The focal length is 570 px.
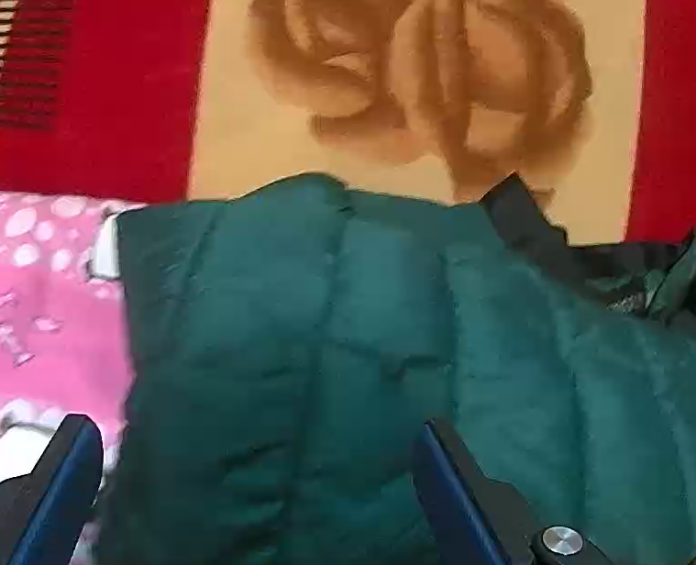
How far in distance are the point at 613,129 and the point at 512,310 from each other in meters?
0.165

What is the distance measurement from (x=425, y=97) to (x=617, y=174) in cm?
12.9

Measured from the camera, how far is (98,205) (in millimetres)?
280

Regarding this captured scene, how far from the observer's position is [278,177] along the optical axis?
0.995 feet

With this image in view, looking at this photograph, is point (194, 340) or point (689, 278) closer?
point (194, 340)

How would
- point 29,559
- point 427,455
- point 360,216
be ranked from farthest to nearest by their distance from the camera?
point 360,216, point 427,455, point 29,559

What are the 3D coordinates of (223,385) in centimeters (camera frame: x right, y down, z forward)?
(-3.8, 3.2, 16.9)

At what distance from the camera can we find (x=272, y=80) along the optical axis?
0.292 meters

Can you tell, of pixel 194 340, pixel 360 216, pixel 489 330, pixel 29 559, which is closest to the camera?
pixel 29 559

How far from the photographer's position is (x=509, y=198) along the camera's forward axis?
0.298m

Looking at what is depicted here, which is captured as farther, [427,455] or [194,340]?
[194,340]

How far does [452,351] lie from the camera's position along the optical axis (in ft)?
0.657

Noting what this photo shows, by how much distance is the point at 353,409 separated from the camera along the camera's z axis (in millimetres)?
174

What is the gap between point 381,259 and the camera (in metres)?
0.228

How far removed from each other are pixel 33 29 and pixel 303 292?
0.241m

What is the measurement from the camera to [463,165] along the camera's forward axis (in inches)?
12.20

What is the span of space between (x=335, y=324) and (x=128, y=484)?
88 mm

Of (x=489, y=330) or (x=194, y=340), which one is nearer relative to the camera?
(x=194, y=340)

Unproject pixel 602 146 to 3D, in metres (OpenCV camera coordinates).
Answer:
(0.157, -0.081, 0.313)

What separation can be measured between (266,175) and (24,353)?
0.520 feet

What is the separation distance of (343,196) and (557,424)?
0.480 ft

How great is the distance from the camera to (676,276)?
1.009ft

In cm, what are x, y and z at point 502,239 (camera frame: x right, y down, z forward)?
(8.2, -2.2, 29.3)
